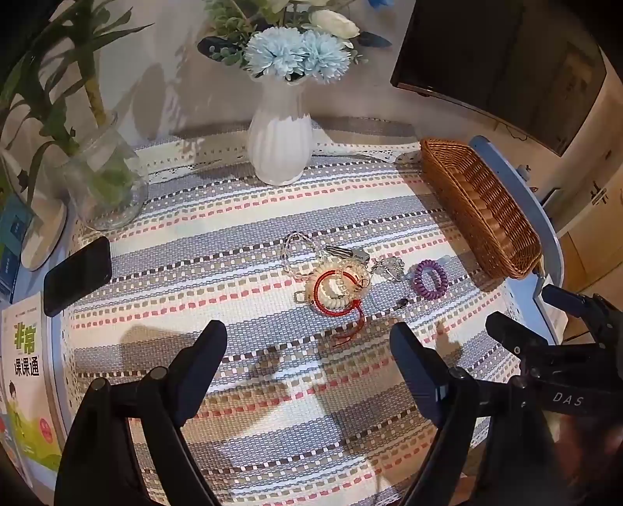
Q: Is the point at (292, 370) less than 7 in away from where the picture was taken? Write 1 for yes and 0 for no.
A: 0
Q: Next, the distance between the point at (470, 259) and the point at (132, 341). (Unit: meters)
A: 0.500
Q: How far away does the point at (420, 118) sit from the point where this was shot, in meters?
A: 0.437
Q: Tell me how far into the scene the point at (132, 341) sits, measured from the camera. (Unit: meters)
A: 0.215
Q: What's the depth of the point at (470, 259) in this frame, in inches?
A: 13.0
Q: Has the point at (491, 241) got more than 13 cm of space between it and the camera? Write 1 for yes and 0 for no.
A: 1
